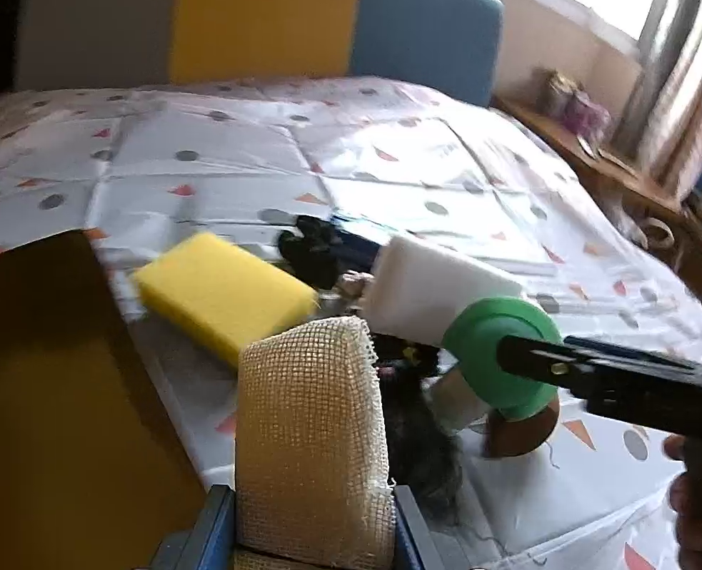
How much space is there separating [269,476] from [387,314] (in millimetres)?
147

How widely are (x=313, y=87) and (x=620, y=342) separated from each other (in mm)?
704

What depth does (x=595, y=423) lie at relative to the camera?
0.31 m

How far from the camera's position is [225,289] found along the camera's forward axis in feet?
0.88

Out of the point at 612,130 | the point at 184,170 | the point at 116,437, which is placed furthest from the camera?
the point at 612,130

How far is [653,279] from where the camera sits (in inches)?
22.46

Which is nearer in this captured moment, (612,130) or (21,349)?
(21,349)

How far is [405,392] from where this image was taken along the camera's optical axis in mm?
244

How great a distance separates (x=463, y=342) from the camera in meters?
0.25

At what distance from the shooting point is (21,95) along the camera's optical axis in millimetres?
615

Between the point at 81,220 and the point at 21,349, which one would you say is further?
the point at 81,220

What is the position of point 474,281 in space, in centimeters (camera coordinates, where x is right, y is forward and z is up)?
(7.2, 25.3, 0.4)

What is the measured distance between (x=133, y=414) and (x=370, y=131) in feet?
1.80

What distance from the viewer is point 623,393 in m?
0.14

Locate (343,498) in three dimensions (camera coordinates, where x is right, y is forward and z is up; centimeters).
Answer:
(-0.1, 9.9, -5.2)

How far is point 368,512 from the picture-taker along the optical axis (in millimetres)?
98

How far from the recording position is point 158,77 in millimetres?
815

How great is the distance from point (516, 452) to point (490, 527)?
5.6 centimetres

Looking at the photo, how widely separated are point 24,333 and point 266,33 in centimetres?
83.0

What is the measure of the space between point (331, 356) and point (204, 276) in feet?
0.59

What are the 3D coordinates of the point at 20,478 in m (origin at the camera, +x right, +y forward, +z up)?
(-0.176, 0.168, -0.094)

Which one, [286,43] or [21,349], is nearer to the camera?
[21,349]

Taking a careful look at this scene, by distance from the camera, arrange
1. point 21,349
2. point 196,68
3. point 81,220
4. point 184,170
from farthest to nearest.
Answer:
point 196,68
point 184,170
point 81,220
point 21,349
